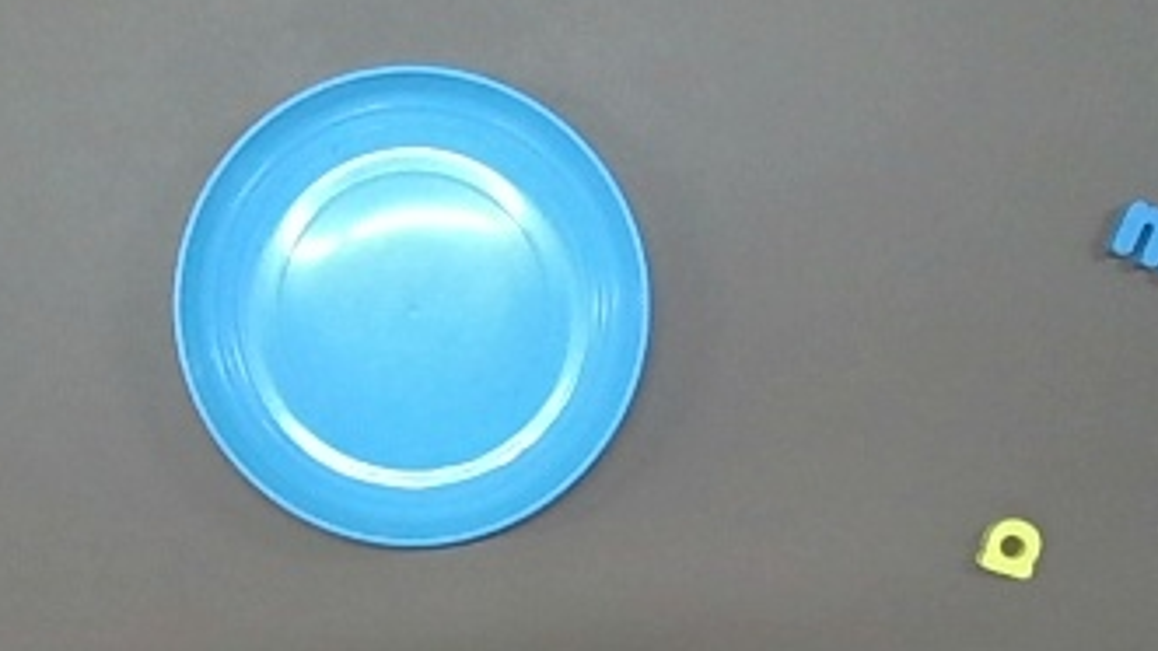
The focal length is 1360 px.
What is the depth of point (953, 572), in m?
0.61
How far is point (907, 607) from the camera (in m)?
0.61
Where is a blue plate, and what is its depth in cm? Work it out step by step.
Position in the image: (411, 281)
Endpoints: (412, 68), (412, 544)
Span in pixels = 544 - 68 = 476 px
Real span ≈ 19.9 cm
Distance from the camera = focal length × real span / span in pixels = 1360 × 19.9 / 476 = 56.9 cm
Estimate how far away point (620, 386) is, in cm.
57.4
